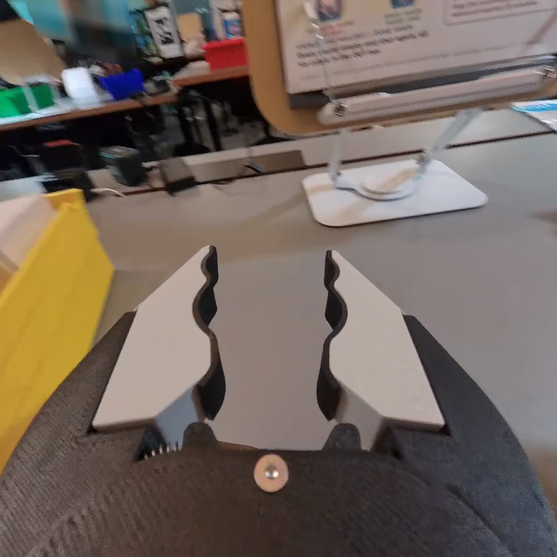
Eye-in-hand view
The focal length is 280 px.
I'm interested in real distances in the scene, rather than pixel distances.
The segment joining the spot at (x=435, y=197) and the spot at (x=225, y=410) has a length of 0.375 meters.
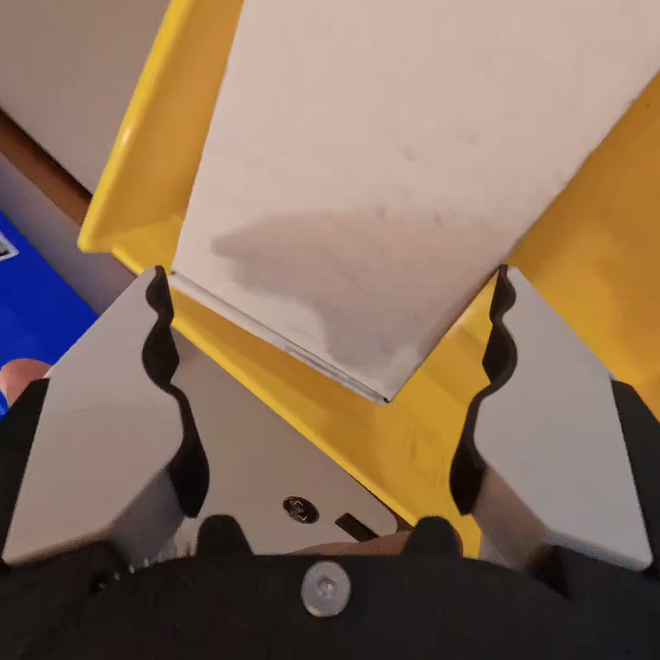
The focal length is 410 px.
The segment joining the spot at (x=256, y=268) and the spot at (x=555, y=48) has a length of 0.110 meters.
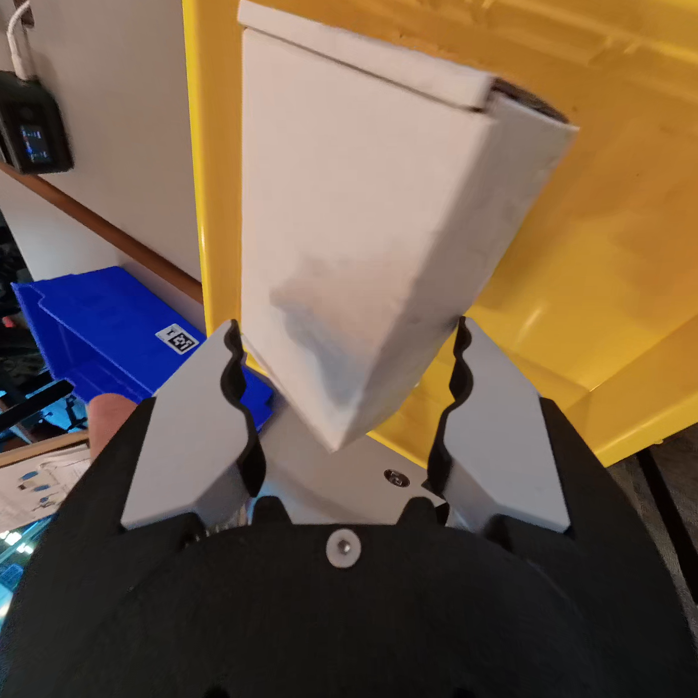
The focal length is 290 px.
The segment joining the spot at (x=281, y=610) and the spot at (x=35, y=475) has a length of 0.826 meters.
